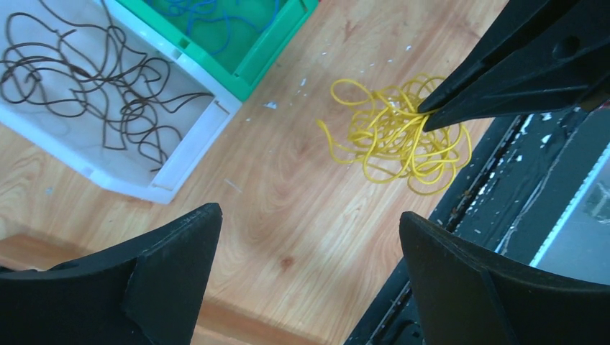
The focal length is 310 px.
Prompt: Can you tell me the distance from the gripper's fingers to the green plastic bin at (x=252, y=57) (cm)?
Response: 18.4 cm

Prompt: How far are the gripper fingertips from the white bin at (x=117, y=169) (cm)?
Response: 18.5 cm

